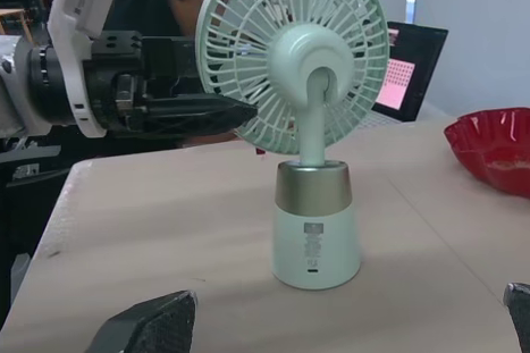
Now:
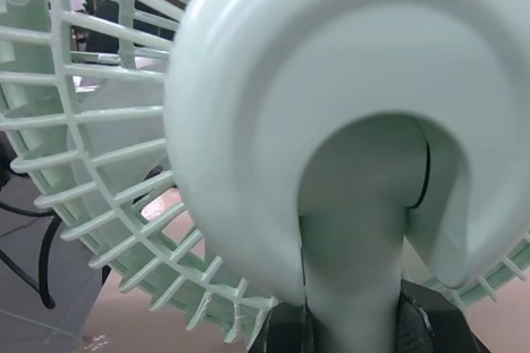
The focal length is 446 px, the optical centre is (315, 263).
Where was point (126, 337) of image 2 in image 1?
out of view
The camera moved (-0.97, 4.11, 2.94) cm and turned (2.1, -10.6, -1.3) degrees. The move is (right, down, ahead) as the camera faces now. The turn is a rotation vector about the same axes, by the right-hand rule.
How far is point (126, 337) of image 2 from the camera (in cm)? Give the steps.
In image 1: out of view, so can't triangulate
Estimated depth ≈ 29.3 cm
